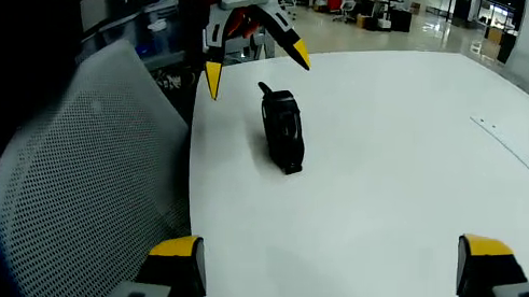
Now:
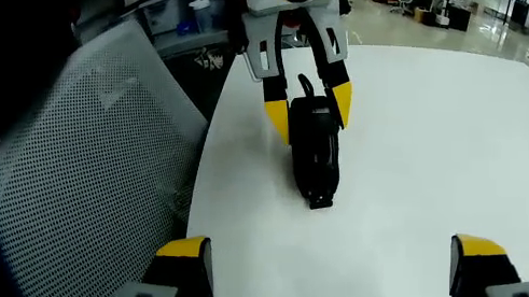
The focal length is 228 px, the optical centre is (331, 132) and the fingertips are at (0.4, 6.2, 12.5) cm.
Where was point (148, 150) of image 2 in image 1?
[139, 160]
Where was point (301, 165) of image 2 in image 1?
[274, 144]
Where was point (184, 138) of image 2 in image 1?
[169, 147]
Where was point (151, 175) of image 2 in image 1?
[142, 184]
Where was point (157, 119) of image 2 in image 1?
[146, 132]
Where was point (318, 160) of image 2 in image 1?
[288, 133]
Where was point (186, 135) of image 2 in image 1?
[171, 144]
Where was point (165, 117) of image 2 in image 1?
[152, 129]
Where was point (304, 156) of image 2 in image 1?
[276, 133]
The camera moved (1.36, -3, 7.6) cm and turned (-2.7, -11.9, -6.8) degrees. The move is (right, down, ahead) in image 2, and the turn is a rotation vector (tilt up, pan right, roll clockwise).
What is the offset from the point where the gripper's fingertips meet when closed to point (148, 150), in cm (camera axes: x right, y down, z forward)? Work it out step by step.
Same point in image 1: (139, 160)
Lens distortion: large, but it has little effect on this depth
Corrected for the turn = (139, 160) rotated by (2.7, 11.9, 6.8) degrees = (208, 129)
Parallax in x = 208 − 148 = 60 px
Pixels from centre = 208 − 331 = -123 px
Depth = (focal length × move right − pixels from centre × move ahead) / parallax = (228 × 1.36 − (-123) × 7.6) / 60 = (310.08 − (-934.8)) / 60 = 1244.88 / 60 = 20.7 cm
Right of the camera ≈ -22.0 cm
Down from the camera ≈ 2.1 cm
From the fingertips = (right, down, depth) − fingertips = (-22.0, 2.1, 20.7) − (0.4, 6.2, 12.5) = (-22.4, -4.1, 8.2) cm
Is that point where the fingertips would close? no
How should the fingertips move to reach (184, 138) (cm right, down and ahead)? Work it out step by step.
Same point in image 1: (169, 147)
Lens distortion: too large to triangulate
Depth ≈ 27.4 cm
Right of the camera ≈ -20.8 cm
Down from the camera ≈ 0.8 cm
From the fingertips = (right, down, depth) − fingertips = (-20.8, 0.8, 27.4) − (0.4, 6.2, 12.5) = (-21.2, -5.4, 14.9) cm
Is that point where the fingertips would close? no
